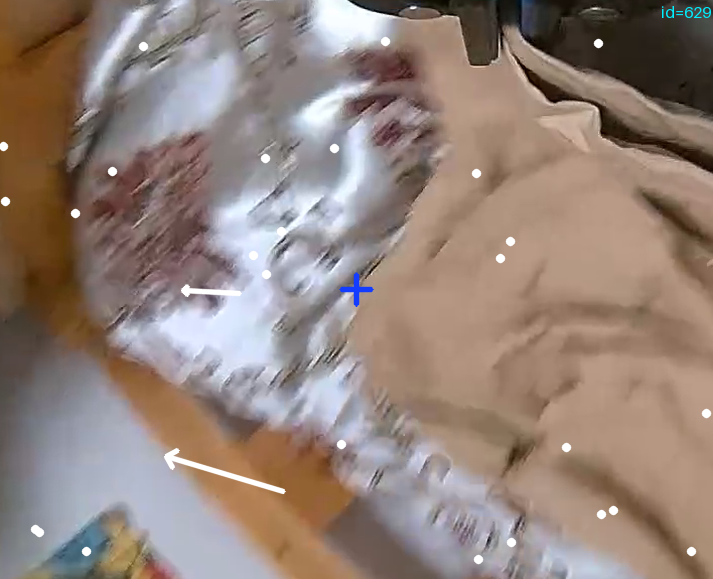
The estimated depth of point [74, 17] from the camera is 0.526 m.
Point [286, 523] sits 0.745 m from the camera.
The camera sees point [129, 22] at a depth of 0.476 m.
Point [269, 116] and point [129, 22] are 0.120 m apart.
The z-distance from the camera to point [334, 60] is 0.384 m.
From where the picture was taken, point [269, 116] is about 0.482 m away.
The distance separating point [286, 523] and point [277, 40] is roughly 0.495 m.
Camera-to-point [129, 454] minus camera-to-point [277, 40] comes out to 0.386 m.
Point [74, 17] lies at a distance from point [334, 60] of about 0.265 m.
